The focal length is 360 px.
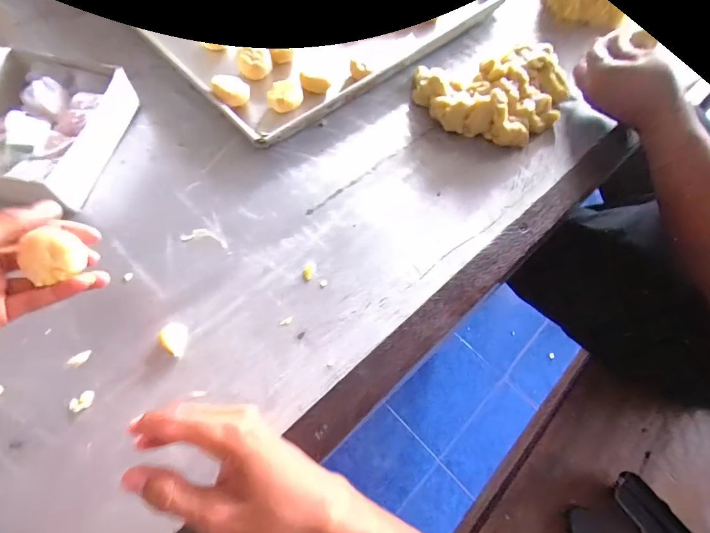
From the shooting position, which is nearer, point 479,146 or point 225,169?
point 225,169

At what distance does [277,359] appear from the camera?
12.41 inches

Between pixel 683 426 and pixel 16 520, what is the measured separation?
32.39 inches

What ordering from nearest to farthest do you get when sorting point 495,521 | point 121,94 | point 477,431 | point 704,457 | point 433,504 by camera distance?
point 121,94 → point 495,521 → point 704,457 → point 433,504 → point 477,431

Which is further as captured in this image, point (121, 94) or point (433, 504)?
point (433, 504)

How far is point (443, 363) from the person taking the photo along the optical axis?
1.02m

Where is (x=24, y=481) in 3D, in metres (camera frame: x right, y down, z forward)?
(-0.242, 0.157, 0.262)

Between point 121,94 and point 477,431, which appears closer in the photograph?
point 121,94

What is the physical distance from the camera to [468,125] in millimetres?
434

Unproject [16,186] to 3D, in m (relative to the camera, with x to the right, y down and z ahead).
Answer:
(-0.357, -0.085, 0.379)

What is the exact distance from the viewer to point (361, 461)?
0.89 m

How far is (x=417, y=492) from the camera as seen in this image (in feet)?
2.92

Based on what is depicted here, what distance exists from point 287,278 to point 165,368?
5.08 inches

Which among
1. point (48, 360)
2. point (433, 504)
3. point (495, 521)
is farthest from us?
point (433, 504)

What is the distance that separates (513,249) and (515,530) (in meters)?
0.38

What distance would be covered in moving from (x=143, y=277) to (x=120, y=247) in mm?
41

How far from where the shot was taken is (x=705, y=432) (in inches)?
21.85

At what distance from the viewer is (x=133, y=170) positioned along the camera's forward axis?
0.39 meters

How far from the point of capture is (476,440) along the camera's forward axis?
962 mm

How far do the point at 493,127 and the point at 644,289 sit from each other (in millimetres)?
337

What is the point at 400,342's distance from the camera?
1.062ft

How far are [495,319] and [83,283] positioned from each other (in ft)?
3.43

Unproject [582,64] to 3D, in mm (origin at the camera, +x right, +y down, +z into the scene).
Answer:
(293, -260, 462)
